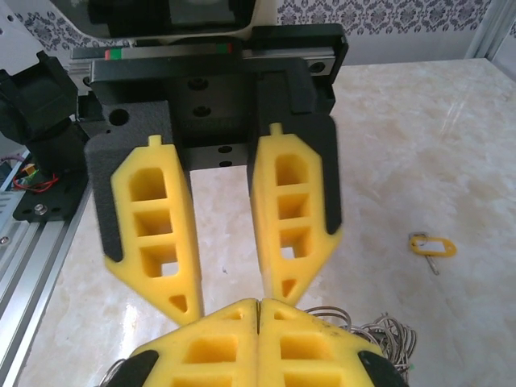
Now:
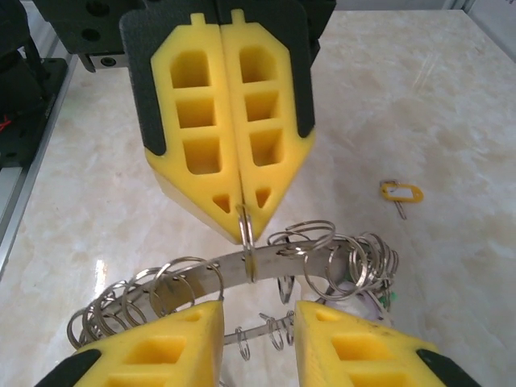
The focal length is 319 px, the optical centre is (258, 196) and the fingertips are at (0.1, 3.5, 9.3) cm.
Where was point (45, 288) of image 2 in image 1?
[76, 341]
